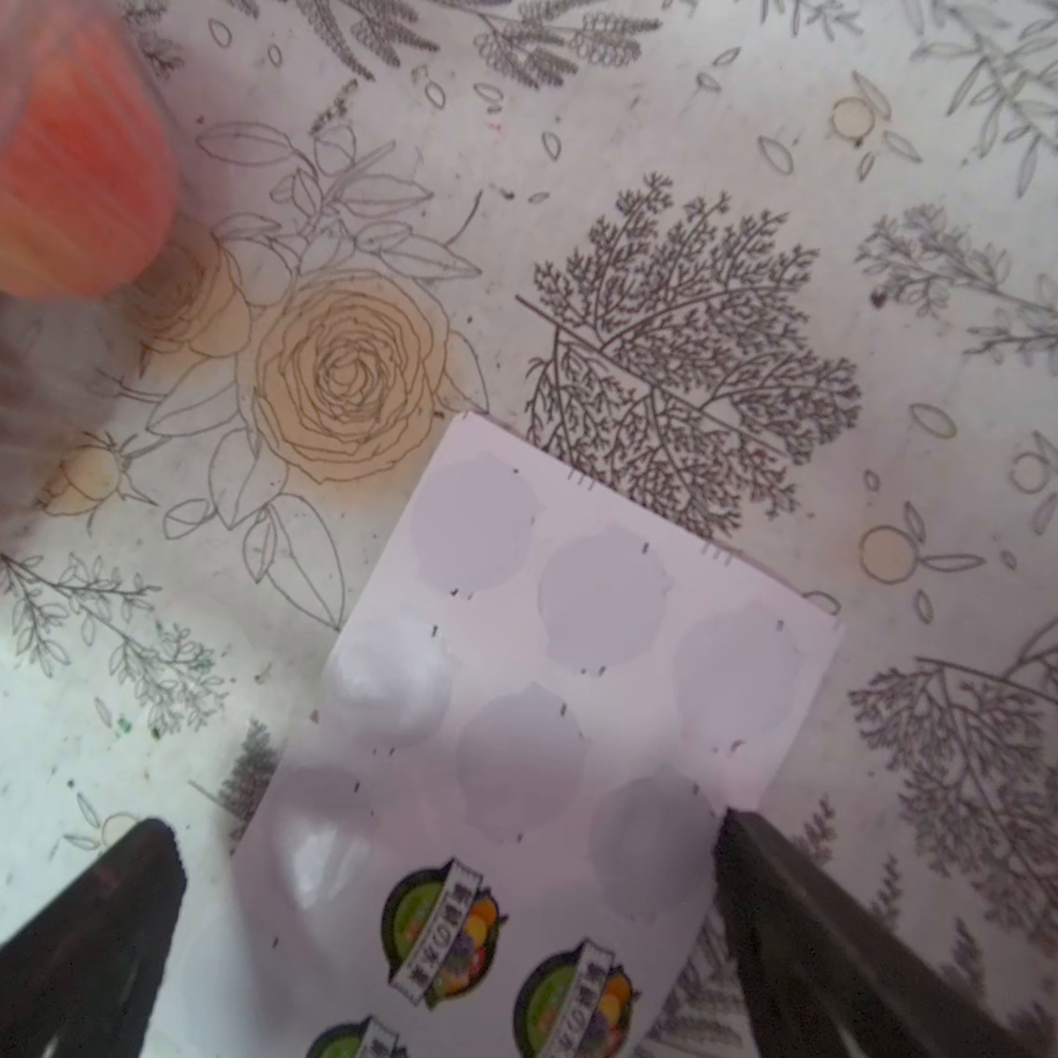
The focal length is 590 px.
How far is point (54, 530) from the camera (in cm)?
11.8
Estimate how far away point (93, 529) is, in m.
0.117
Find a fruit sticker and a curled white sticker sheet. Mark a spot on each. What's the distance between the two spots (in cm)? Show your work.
Fruit sticker: at (440, 927), depth ≈ 10.3 cm
Curled white sticker sheet: at (575, 674), depth ≈ 10.4 cm
Gap across the image ≈ 4.7 cm
Depth gap = 10.4 - 10.3 = 0.1 cm
Distance = sqrt(gap across the image^2 + depth gap^2) = sqrt(4.7^2 + 0.1^2) = 4.7 cm
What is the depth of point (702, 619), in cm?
10.2
